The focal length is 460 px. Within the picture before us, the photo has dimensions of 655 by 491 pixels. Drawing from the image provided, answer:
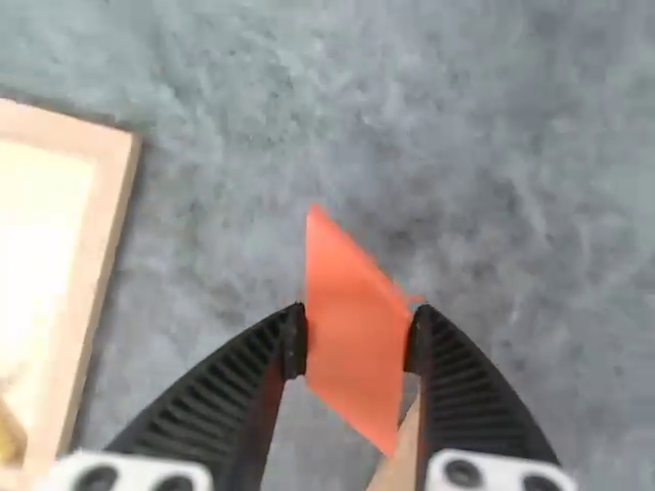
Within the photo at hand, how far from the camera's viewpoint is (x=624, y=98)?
0.16 m

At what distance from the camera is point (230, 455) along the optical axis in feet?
0.26

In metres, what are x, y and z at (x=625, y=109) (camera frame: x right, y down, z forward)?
(0.103, -0.045, 0.159)

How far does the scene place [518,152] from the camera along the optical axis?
0.16 m

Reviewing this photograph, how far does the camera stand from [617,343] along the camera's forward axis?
0.540 ft

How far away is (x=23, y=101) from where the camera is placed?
0.15 m

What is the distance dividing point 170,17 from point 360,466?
0.16 m

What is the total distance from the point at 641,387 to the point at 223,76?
18.1 centimetres

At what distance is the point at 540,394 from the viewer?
164 millimetres

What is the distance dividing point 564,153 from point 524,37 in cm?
4.1

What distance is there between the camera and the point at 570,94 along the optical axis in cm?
15.7

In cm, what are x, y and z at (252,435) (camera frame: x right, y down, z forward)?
(-1.3, 3.7, 8.7)

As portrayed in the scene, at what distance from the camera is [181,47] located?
150 millimetres

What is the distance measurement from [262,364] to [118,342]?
3.01 inches

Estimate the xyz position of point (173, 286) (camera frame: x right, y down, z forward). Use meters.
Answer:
(-0.050, 0.016, 0.155)

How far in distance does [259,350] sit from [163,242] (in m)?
0.07

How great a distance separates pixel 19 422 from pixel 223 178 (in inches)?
4.12

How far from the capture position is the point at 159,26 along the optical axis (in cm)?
15.0
